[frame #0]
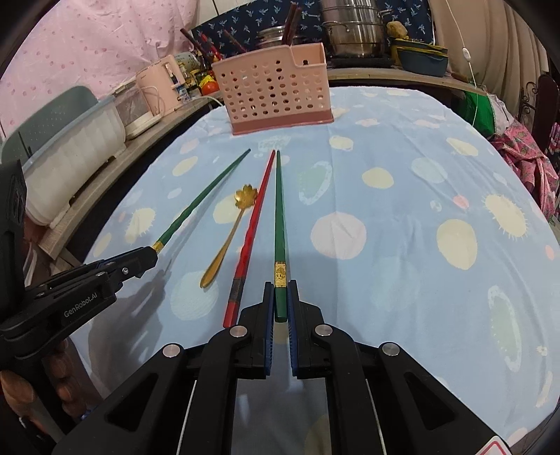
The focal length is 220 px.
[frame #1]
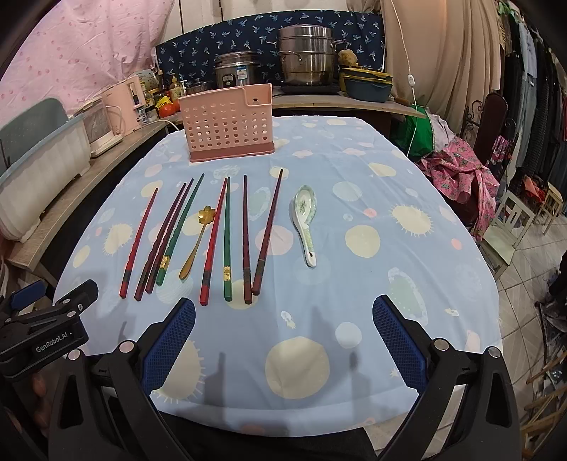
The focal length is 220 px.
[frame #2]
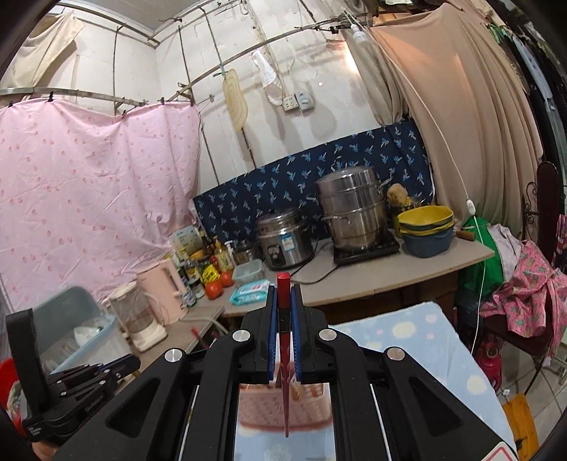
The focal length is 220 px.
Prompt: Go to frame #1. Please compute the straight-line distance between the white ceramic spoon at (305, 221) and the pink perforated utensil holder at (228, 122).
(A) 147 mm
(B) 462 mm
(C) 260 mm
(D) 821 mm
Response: (C) 260 mm

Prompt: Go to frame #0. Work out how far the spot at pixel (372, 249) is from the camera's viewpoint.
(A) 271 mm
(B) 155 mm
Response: (B) 155 mm

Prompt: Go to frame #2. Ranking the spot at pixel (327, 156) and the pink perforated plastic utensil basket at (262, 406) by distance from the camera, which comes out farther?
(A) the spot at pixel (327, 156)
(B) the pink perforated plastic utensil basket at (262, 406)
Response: (A) the spot at pixel (327, 156)

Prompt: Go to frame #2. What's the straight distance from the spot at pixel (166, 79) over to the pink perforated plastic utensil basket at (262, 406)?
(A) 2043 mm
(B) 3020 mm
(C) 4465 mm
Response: (A) 2043 mm

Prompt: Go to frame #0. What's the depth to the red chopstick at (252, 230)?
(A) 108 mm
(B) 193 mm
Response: (B) 193 mm

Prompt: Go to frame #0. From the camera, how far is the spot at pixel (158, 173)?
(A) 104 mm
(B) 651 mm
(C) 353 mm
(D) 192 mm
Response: (C) 353 mm

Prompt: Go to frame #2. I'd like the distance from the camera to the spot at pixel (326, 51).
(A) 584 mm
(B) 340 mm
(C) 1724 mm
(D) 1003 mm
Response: (D) 1003 mm

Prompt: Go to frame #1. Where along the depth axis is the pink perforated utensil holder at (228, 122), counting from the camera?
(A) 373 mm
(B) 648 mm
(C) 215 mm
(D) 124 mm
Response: (A) 373 mm

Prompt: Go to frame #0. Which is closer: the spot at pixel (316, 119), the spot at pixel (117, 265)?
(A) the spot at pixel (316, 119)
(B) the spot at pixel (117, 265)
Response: (B) the spot at pixel (117, 265)

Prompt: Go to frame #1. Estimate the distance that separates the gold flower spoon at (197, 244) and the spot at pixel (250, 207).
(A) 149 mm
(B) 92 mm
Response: (B) 92 mm

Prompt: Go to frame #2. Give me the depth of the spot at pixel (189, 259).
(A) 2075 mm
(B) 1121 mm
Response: (B) 1121 mm

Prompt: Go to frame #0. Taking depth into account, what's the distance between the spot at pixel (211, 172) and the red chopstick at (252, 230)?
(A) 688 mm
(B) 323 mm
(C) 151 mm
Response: (C) 151 mm

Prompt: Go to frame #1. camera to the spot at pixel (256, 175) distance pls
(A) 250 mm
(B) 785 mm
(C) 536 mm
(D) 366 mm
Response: (D) 366 mm

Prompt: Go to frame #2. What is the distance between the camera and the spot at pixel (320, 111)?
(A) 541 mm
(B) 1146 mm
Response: (B) 1146 mm

